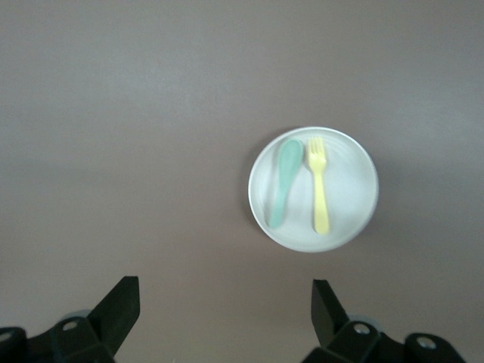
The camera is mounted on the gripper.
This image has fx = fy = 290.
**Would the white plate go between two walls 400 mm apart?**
Yes

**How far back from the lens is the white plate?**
473 mm

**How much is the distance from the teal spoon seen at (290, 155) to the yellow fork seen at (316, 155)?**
40 mm

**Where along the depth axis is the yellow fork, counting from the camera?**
459 mm

